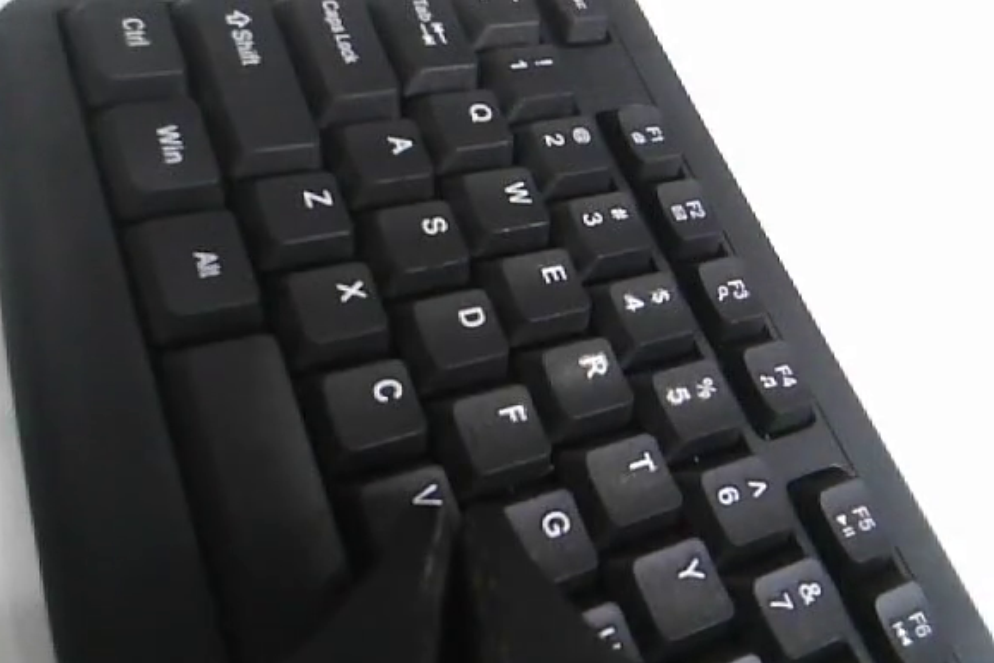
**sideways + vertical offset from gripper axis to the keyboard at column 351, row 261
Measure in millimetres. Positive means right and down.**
-17, -40

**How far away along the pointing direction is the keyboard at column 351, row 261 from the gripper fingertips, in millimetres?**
44

